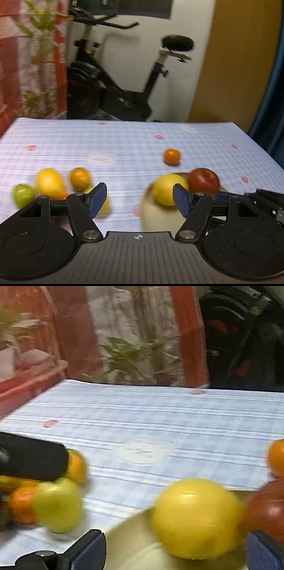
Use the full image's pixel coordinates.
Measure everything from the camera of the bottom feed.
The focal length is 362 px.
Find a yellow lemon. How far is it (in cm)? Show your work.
Pixel: (196, 525)
Edge pixels: (195, 560), (198, 478)
Span in pixels = sqrt((198 - 195)^2 + (560 - 478)^2) = 82 px
True span ≈ 5.4 cm
Distance from the camera = focal length * true span / span in pixels = 362 * 5.4 / 82 = 23.8 cm
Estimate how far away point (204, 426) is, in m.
0.421
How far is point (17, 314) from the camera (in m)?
0.841
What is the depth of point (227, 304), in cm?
117.9
